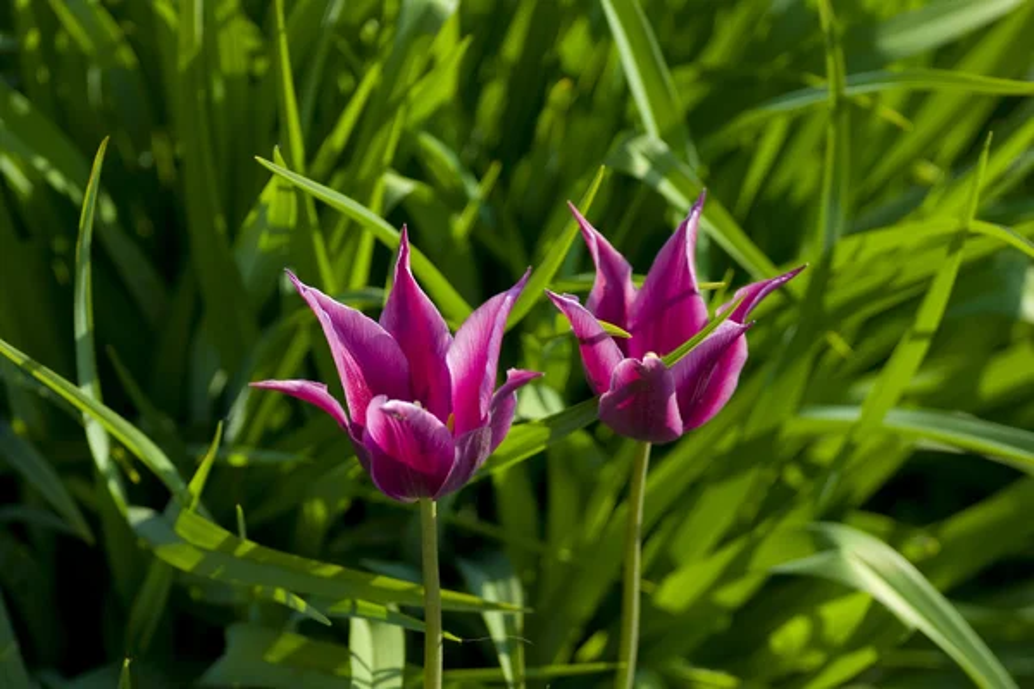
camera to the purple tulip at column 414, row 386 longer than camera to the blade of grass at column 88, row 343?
No
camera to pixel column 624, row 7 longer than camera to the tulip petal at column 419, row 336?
Yes
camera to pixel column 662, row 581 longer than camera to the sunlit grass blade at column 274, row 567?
Yes
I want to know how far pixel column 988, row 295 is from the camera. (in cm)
73.6 cm
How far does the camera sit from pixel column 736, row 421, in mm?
666 mm
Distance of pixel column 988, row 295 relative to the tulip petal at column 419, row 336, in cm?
32.4 cm
